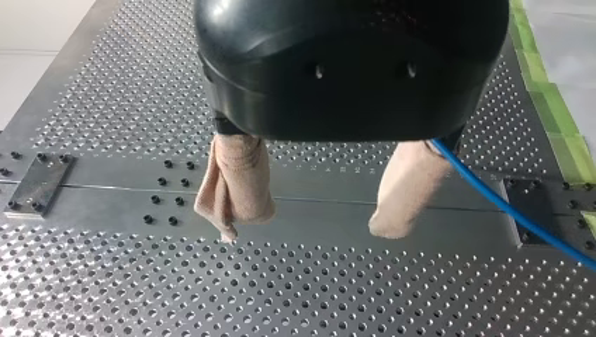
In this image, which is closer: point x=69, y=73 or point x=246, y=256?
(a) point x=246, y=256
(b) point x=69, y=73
a

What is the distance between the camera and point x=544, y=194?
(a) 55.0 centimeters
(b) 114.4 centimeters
a

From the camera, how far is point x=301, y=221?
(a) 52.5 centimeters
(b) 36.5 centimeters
a

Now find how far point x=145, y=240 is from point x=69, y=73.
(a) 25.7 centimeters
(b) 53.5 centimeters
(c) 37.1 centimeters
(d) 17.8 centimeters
c

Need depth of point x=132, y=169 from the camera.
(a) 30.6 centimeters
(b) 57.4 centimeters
b

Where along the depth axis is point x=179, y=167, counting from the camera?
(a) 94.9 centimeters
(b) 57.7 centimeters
b

